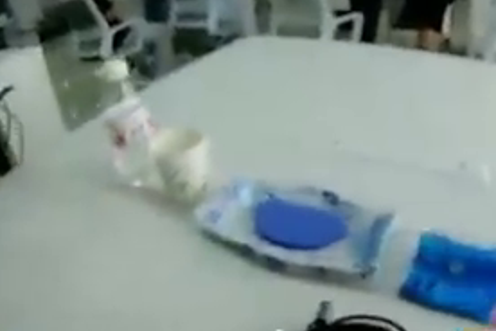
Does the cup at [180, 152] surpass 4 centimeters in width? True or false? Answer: true
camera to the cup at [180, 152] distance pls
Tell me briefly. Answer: Its depth is about 48.3 centimeters.
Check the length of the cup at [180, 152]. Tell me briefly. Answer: Roughly 9.0 centimeters at its longest.
